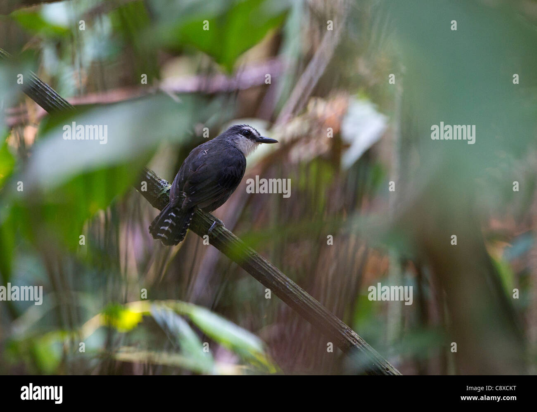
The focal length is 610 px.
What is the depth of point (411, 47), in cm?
37.3
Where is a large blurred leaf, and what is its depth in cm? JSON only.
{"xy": [95, 162], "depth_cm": 48.4}
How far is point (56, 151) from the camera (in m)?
0.510
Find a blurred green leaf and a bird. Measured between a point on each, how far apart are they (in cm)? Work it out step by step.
Blurred green leaf: at (226, 333), depth ≈ 51.2 cm
Bird: at (206, 181), depth ≈ 53.1 cm
Difference across the image ≈ 13.0 cm
Depth difference = 53.1 − 51.2 = 1.9 cm
Total distance = √(difference across the image² + depth difference²) = √(13.0² + 1.9²) = 13.1 cm
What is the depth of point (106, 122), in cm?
53.6
